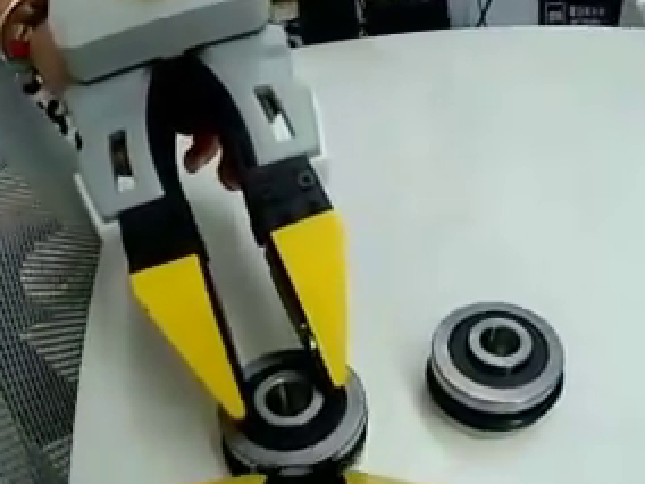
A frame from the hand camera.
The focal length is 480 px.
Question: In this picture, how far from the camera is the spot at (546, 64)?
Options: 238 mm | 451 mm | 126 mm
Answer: 451 mm

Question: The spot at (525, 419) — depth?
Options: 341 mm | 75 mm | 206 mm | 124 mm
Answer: 124 mm

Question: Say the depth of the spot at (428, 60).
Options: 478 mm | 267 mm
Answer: 478 mm

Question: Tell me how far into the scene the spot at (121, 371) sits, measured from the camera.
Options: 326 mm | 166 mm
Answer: 166 mm

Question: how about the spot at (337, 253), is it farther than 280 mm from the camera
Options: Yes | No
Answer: No

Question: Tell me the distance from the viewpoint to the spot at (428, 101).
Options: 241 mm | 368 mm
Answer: 368 mm

